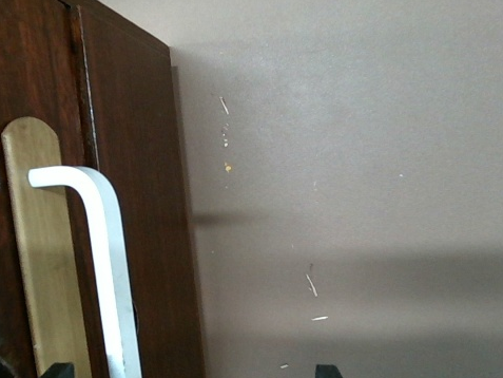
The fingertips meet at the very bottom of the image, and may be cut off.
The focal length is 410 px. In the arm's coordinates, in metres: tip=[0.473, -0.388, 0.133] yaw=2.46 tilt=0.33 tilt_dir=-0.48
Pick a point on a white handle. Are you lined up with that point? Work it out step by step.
White handle: pixel (95, 189)
Where the gripper would land: (269, 276)
Error right in the image ~ -0.033 m
Error up in the image ~ 0.075 m
Image right, in the arm's axes = (cos(yaw), sin(yaw)) = (cos(2.46), sin(2.46)) = (-0.777, 0.630)
Image up, in the arm's axes = (-sin(yaw), cos(yaw)) = (-0.630, -0.777)
Move = error right * image right + error up * image up = -0.033 * (-0.777, 0.630) + 0.075 * (-0.630, -0.777) = (-0.022, -0.079) m
Target = tip + move = (0.473, -0.388) + (-0.022, -0.079) = (0.451, -0.467) m
Distance to move = sqrt((-0.022)**2 + (-0.079)**2) = 0.082 m
Lined up (within 0.02 m)? 0.082 >= 0.02, so no
